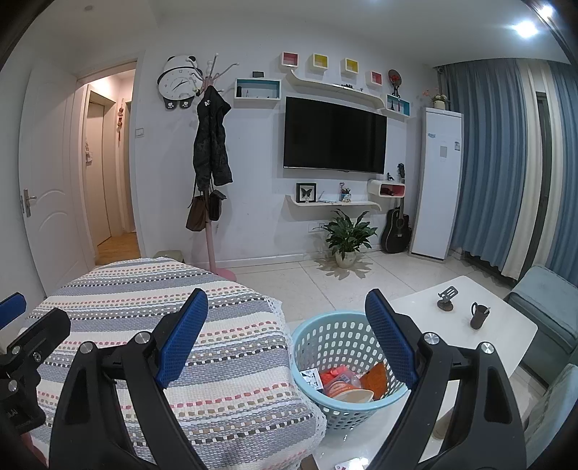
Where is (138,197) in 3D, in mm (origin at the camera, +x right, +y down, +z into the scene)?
(-1297, -323, 1578)

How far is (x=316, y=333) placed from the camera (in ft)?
1.57

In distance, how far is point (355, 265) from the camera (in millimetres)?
2110

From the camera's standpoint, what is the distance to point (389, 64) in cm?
176.5

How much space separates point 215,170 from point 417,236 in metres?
2.18

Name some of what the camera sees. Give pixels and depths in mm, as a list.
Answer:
- dark television (334, 136): 1833 mm
- panda clock (178, 81): 1316 mm

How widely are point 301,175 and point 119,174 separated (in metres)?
2.70

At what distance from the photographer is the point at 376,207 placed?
7.255 ft

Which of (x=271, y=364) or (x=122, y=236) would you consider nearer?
(x=271, y=364)

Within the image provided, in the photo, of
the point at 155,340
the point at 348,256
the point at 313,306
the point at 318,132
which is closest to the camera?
the point at 155,340

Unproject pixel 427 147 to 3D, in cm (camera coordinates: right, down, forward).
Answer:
(147.9, -92.7, 190.6)

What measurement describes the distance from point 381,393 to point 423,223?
225.3cm

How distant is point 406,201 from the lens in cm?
237.4

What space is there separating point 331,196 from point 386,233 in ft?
2.70

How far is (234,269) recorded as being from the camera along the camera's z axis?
1.98 metres

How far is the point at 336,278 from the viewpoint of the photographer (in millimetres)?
1883

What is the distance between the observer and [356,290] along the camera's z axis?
1.72m

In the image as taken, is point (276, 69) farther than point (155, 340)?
Yes
